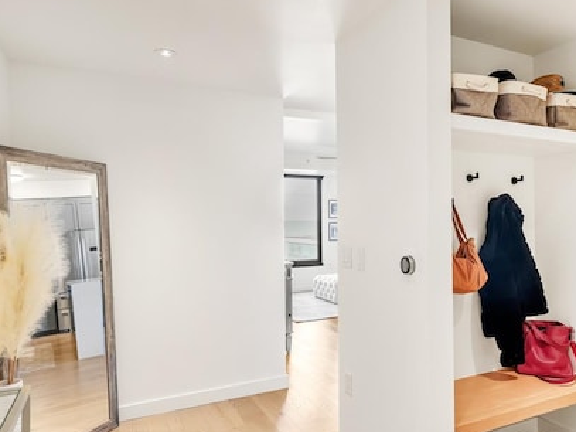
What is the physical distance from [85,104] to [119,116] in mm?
204

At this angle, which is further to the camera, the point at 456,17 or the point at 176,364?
the point at 176,364

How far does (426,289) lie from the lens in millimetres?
1760

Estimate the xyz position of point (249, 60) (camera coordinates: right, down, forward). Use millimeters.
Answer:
(-218, -946, 2846)

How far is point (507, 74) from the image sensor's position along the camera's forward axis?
2192 mm

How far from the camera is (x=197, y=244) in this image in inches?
134

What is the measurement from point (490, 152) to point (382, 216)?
2.79 feet

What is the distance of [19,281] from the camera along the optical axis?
210 centimetres

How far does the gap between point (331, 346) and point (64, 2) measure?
12.6 feet

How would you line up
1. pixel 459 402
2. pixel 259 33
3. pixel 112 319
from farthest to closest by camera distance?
pixel 112 319, pixel 259 33, pixel 459 402

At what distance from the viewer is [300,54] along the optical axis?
273cm

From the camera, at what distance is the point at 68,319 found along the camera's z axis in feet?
9.20

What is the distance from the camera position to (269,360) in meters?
3.58

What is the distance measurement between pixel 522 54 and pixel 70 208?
289 centimetres

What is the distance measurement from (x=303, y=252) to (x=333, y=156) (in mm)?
2496

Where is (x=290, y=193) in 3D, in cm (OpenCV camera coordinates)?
(9, -41, 847)

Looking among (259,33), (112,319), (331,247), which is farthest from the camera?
(331,247)

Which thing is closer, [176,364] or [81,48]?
[81,48]

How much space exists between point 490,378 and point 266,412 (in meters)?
1.60

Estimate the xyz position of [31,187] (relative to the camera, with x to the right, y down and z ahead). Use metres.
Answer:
(-1.38, -0.15, 2.66)

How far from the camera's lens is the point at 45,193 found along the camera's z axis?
2749mm

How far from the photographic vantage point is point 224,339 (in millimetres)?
3447

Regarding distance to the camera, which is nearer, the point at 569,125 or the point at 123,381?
the point at 569,125
